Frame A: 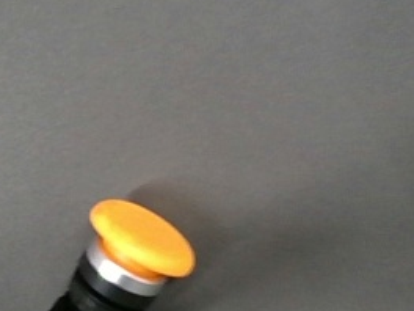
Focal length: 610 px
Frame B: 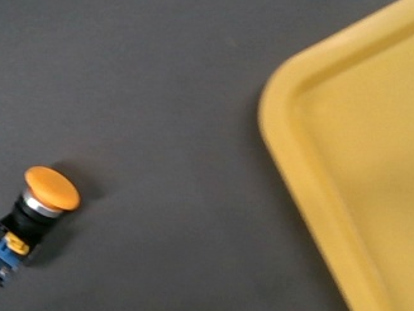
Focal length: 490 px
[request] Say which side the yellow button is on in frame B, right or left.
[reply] left
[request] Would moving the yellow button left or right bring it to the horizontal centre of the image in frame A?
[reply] right
